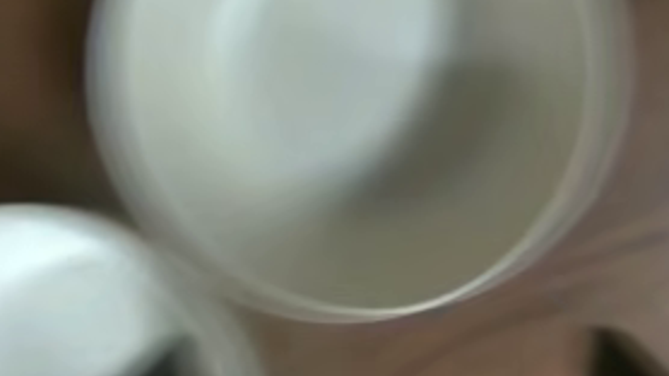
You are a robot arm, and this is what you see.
How far away from the viewer does the spot at 612,100 sit?
=> 308 mm
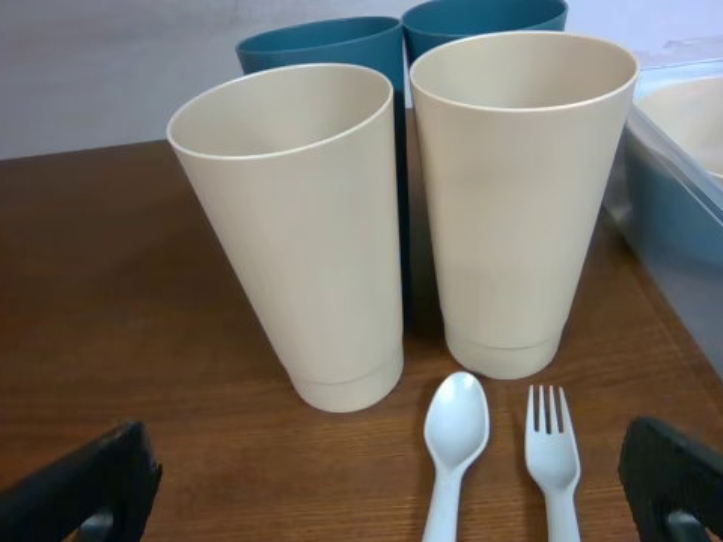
How far away from the viewer does the spot at 213,45 sit?
=> 562 mm
